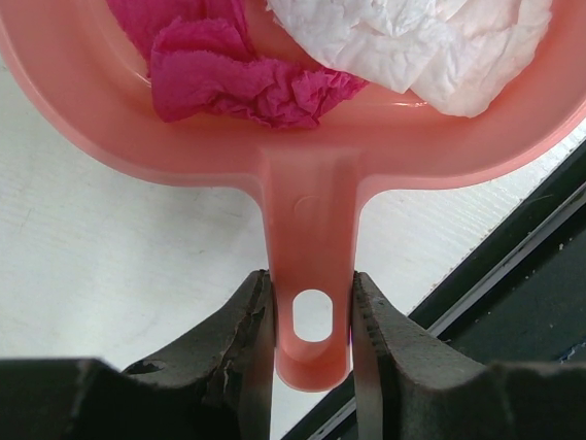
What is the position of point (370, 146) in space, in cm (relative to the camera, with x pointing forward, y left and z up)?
(12.1, -2.1, 2.0)

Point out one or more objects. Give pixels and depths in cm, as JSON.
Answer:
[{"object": "white scrap", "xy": [403, 27], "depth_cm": 11.1}, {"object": "pink dustpan", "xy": [310, 171], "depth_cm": 12.1}, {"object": "magenta scrap", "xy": [228, 73], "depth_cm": 12.0}]

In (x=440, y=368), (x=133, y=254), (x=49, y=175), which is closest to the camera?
(x=440, y=368)

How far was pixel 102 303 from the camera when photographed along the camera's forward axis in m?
0.22

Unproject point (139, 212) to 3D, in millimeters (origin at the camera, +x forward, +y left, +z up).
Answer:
(188, 61, 3)

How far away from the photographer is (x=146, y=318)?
224mm

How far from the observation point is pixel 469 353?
243mm

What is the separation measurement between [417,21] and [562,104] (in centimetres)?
4.1

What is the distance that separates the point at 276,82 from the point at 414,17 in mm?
39

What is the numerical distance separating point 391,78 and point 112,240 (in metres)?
0.14

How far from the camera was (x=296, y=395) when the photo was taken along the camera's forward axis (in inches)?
10.24

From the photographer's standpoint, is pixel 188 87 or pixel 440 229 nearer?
pixel 188 87

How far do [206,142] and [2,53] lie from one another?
1.94 inches

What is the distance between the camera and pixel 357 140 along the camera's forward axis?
123mm

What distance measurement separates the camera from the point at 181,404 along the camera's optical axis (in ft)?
0.15

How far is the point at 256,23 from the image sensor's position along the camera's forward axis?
0.401 ft

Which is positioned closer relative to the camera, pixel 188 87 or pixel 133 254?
pixel 188 87

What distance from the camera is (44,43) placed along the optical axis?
4.42 inches
